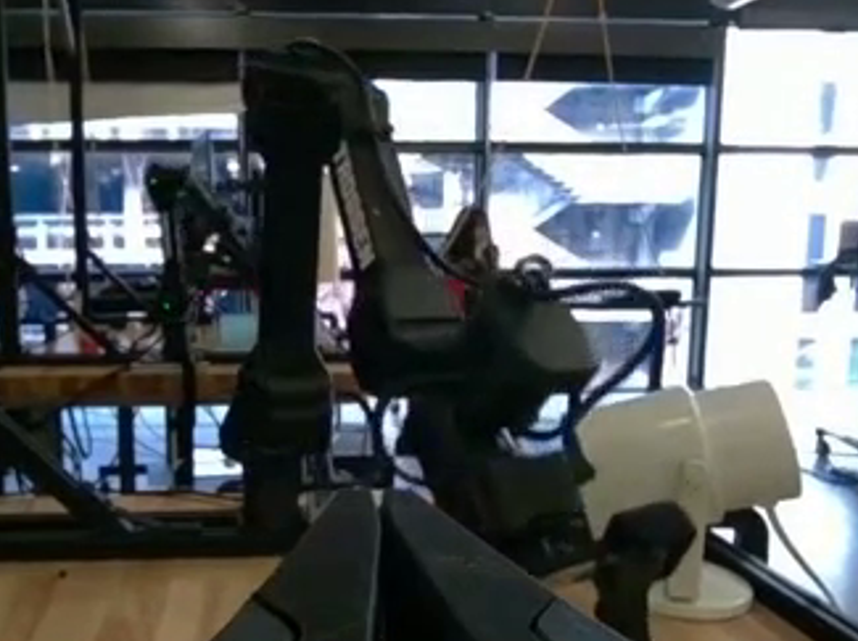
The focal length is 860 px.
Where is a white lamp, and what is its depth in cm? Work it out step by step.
Location: (682, 447)
Edges: (684, 387), (700, 619)
Size in the image = √((700 − 684)² + (619 − 387)²) = 233 px
Actual size ≈ 16.8 cm
Depth = focal length × actual size / size in the image = 860 × 16.8 / 233 = 62.0 cm
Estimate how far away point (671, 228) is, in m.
4.277
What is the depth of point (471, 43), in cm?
415.0
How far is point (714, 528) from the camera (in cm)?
74.4
